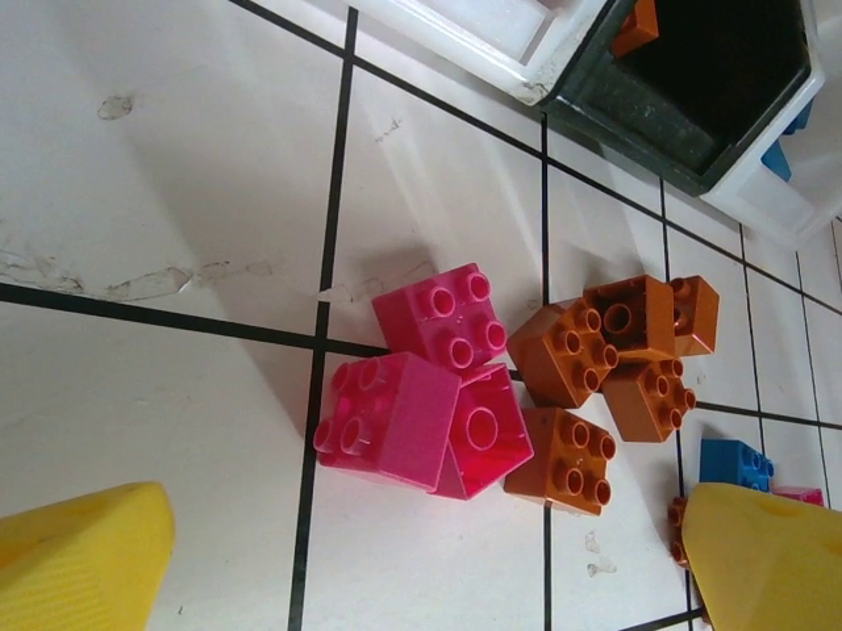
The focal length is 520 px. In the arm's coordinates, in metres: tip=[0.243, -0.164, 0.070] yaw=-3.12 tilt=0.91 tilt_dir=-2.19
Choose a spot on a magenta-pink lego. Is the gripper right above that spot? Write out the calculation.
Magenta-pink lego: pixel (440, 318)
Where the gripper would land: (286, 484)
Error right in the image ≈ 0.037 m
Error up in the image ≈ 0.047 m
Image right, in the arm's axes = (cos(yaw), sin(yaw)) = (cos(-3.12), sin(-3.12)) = (-1.000, -0.022)
Image up, in the arm's axes = (-sin(yaw), cos(yaw)) = (0.022, -1.000)
Move = error right × image right + error up × image up = 0.037 × (-1.000, -0.022) + 0.047 × (0.022, -1.000) = (-0.036, -0.048) m
New position = tip + move = (0.243, -0.164) + (-0.036, -0.048) = (0.207, -0.212) m
Length of the move = √((-0.036)² + (-0.048)²) = 0.060 m
Lined up (within 0.02 m)? 0.060 ≥ 0.02, so no
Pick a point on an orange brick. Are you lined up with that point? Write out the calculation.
Orange brick: pixel (574, 450)
Where the gripper would land: (286, 484)
Error right in the image ≈ 0.098 m
Error up in the image ≈ 0.009 m
Image right, in the arm's axes = (cos(yaw), sin(yaw)) = (cos(-3.12), sin(-3.12)) = (-1.000, -0.022)
Image up, in the arm's axes = (-sin(yaw), cos(yaw)) = (0.022, -1.000)
Move = error right × image right + error up × image up = 0.098 × (-1.000, -0.022) + 0.009 × (0.022, -1.000) = (-0.098, -0.011) m
New position = tip + move = (0.243, -0.164) + (-0.098, -0.011) = (0.145, -0.175) m
Length of the move = √((-0.098)² + (-0.011)²) = 0.099 m
Lined up (within 0.02 m)? 0.099 ≥ 0.02, so no
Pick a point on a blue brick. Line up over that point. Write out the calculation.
Blue brick: pixel (729, 460)
Where the gripper would land: (286, 484)
Error right in the image ≈ 0.228 m
Error up in the image ≈ 0.001 m
Image right, in the arm's axes = (cos(yaw), sin(yaw)) = (cos(-3.12), sin(-3.12)) = (-1.000, -0.022)
Image up, in the arm's axes = (-sin(yaw), cos(yaw)) = (0.022, -1.000)
Move = error right × image right + error up × image up = 0.228 × (-1.000, -0.022) + 0.001 × (0.022, -1.000) = (-0.228, -0.006) m
New position = tip + move = (0.243, -0.164) + (-0.228, -0.006) = (0.015, -0.170) m
Length of the move = √((-0.228)² + (-0.006)²) = 0.228 m
Lined up before the move (within 0.02 m)? 0.228 ≥ 0.02, so no
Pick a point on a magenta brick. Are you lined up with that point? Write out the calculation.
Magenta brick: pixel (490, 443)
Where the gripper would land: (286, 484)
Error right in the image ≈ 0.054 m
Error up in the image ≈ 0.011 m
Image right, in the arm's axes = (cos(yaw), sin(yaw)) = (cos(-3.12), sin(-3.12)) = (-1.000, -0.022)
Image up, in the arm's axes = (-sin(yaw), cos(yaw)) = (0.022, -1.000)
Move = error right × image right + error up × image up = 0.054 × (-1.000, -0.022) + 0.011 × (0.022, -1.000) = (-0.054, -0.012) m
New position = tip + move = (0.243, -0.164) + (-0.054, -0.012) = (0.189, -0.176) m
Length of the move = √((-0.054)² + (-0.012)²) = 0.055 m
Lined up (within 0.02 m)? 0.055 ≥ 0.02, so no
